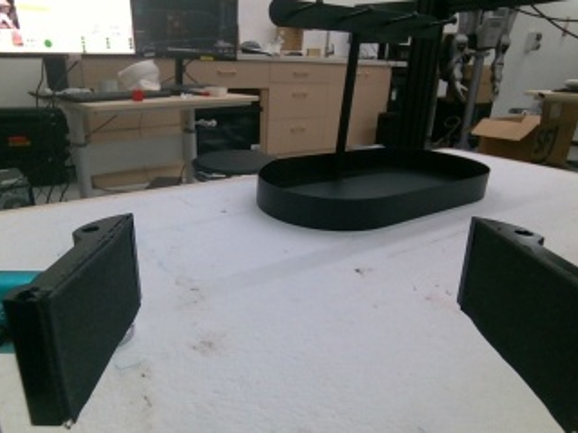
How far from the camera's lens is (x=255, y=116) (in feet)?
9.468

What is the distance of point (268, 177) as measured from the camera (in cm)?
42.8

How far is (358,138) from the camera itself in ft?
11.397

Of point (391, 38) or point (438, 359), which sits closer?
point (438, 359)

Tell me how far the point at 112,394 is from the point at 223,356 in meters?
0.052

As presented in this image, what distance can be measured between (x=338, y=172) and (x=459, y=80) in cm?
323.5

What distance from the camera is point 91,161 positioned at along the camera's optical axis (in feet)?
5.473

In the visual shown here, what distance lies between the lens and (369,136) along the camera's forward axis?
354.8cm

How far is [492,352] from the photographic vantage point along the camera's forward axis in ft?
0.677

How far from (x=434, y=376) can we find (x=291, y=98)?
297.2 centimetres

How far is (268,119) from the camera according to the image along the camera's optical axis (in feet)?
9.588

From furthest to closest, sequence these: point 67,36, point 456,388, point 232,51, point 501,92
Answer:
point 501,92 > point 232,51 > point 67,36 > point 456,388

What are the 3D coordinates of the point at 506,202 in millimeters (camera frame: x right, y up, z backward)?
(239, 15, -449)

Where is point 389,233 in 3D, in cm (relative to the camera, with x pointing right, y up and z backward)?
(8.6, -1.5, -34.7)

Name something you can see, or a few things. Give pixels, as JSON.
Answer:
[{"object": "black oval tray", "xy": [372, 190]}]

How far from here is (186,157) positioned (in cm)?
201.2

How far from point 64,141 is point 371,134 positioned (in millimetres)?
2463

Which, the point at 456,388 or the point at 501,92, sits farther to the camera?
the point at 501,92
